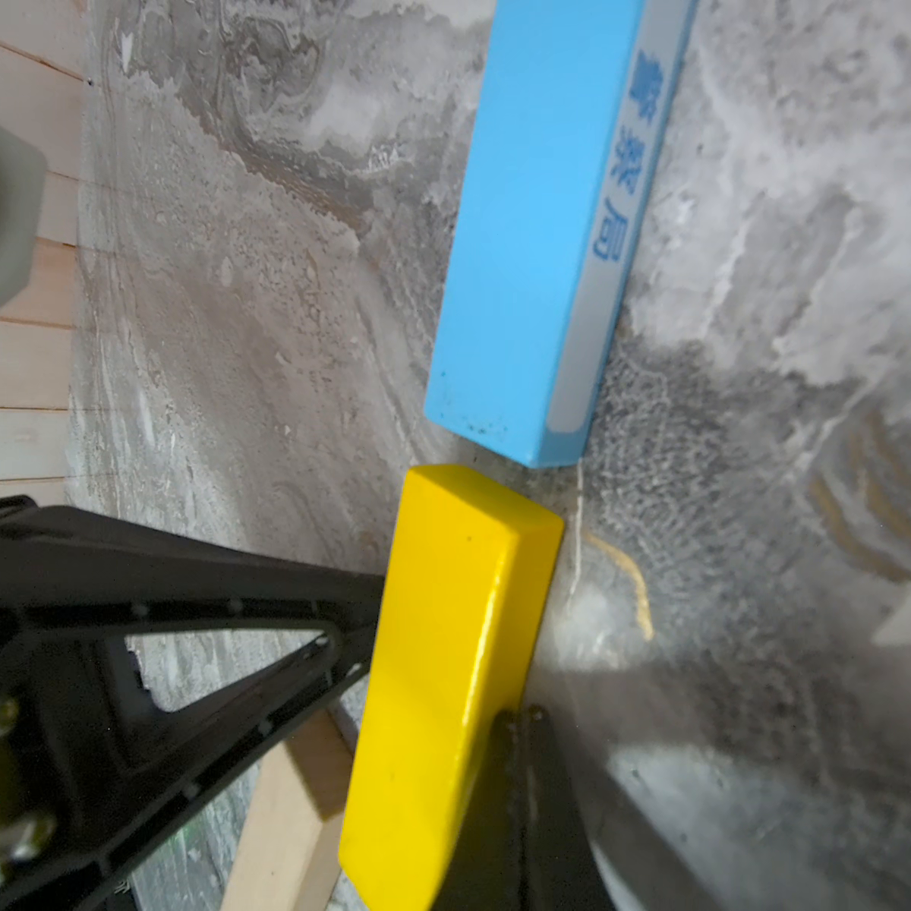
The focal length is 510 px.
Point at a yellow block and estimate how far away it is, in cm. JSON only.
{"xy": [474, 545], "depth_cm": 8.2}
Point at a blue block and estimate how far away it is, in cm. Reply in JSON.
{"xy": [581, 58], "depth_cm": 6.9}
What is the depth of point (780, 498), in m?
0.07
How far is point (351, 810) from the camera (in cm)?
10.2
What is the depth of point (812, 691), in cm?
6.7
